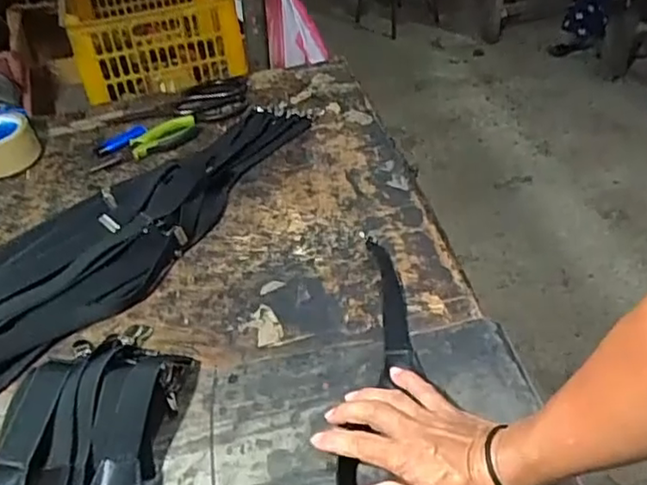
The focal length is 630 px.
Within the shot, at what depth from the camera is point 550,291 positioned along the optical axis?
166.9 centimetres

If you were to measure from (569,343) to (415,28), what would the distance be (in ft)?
5.152

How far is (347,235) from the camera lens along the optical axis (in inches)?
28.50

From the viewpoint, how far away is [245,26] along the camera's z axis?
96.5 cm

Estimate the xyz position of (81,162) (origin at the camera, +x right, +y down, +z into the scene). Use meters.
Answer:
(-0.330, -0.109, 0.860)

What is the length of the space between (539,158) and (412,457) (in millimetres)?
1847

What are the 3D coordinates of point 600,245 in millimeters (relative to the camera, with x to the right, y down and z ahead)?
(807, 10, 1835)

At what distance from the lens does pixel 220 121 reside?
0.900m

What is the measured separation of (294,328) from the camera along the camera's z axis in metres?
0.636

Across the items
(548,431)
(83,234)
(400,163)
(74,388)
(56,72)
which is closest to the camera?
(548,431)

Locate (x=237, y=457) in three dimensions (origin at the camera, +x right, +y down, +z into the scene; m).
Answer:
(-0.073, 0.182, 0.536)

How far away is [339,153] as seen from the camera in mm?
832

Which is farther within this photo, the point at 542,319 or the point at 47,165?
the point at 542,319

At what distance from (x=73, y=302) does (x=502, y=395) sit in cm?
43.0

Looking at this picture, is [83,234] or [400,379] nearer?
[400,379]

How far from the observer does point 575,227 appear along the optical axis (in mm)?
1893

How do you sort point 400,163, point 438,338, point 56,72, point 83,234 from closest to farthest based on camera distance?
point 438,338, point 83,234, point 400,163, point 56,72

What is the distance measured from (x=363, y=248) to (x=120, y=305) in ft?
0.884

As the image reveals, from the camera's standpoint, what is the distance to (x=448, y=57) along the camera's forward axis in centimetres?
255.6

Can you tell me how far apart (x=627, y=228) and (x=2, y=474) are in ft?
5.943

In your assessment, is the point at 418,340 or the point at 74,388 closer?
the point at 74,388

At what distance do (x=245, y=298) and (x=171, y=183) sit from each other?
0.174m

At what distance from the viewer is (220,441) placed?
549mm
